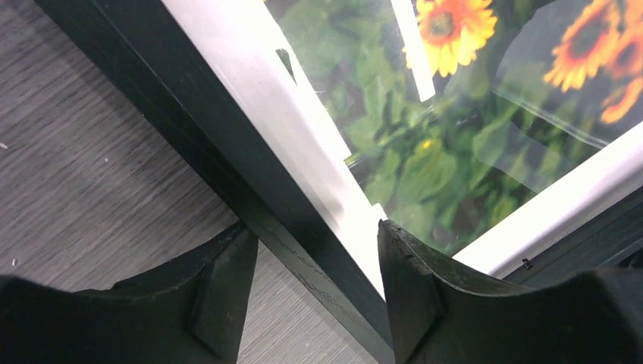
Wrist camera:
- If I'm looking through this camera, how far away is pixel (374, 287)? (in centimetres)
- Roughly 17.1 centimetres.
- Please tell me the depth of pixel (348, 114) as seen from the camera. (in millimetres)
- 143 millimetres.
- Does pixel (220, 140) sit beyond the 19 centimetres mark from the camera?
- no
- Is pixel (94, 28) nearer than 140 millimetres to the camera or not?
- yes
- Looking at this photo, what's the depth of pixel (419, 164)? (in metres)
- It's 0.166 metres away.
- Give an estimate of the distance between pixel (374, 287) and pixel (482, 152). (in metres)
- ~0.093 metres
